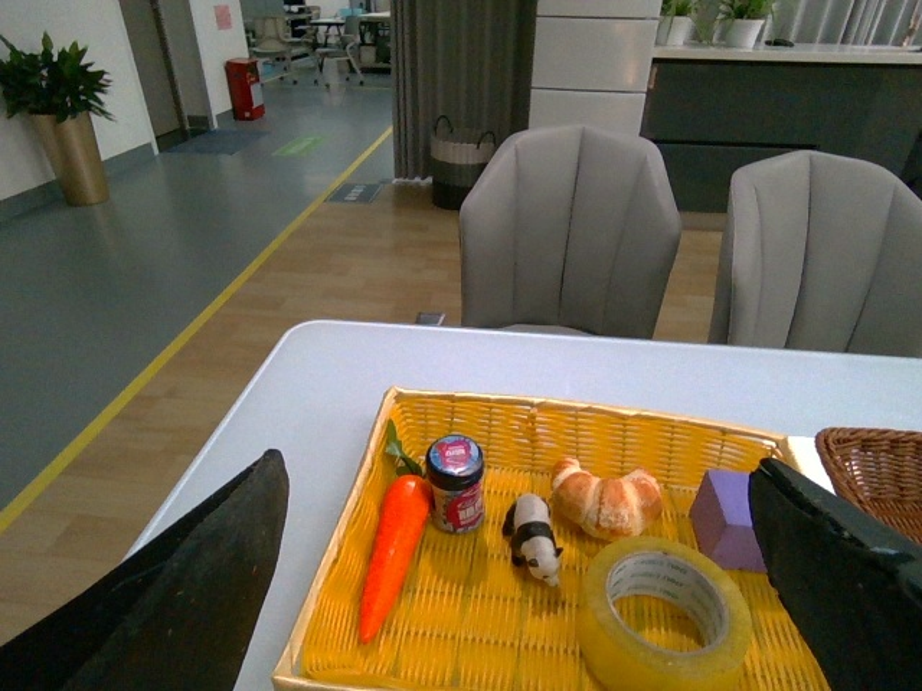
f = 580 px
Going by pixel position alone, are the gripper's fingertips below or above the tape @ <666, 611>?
above
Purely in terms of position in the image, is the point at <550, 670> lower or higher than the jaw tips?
lower
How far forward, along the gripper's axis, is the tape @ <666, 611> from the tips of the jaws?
0.206 m
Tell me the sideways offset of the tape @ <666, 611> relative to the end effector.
0.151 m to the right
